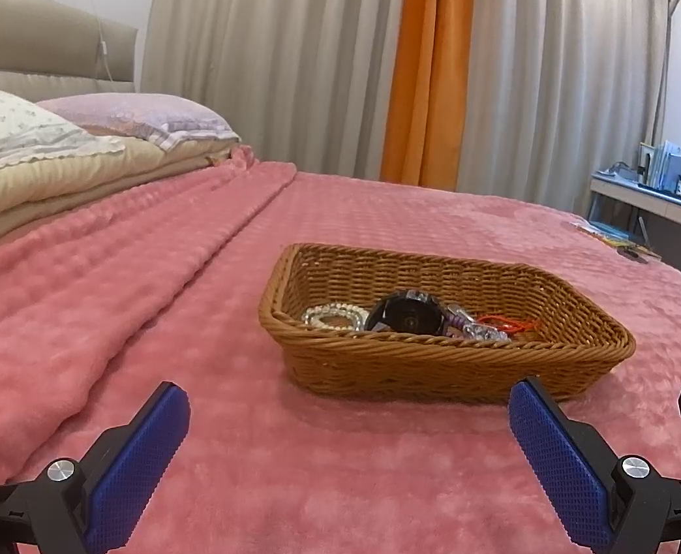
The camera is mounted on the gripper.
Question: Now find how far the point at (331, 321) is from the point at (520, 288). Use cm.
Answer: 21.2 centimeters

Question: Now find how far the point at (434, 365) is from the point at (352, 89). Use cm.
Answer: 189.4 centimeters

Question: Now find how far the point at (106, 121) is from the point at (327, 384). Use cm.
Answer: 79.8 centimeters

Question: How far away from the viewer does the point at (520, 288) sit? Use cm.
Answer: 40.1 centimeters

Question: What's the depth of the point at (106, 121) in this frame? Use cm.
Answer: 72.4 centimeters

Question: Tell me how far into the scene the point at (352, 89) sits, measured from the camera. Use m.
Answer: 1.858 meters

